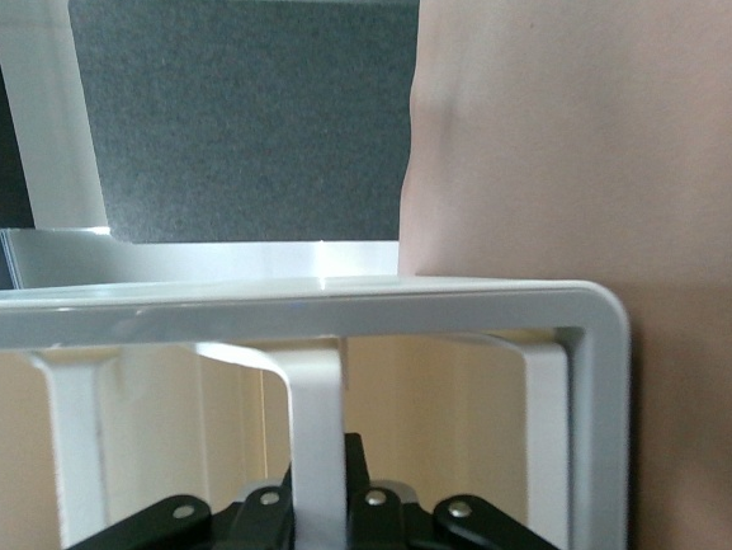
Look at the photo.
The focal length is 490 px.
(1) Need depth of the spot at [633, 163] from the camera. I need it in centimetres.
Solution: 15 centimetres
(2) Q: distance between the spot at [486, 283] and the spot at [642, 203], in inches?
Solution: 2 inches
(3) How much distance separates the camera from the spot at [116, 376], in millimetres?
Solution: 139 millimetres
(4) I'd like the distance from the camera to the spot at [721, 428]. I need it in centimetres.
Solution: 11 centimetres
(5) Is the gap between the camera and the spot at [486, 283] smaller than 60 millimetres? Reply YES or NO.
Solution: NO
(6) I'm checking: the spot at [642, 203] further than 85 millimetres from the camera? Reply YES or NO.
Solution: YES
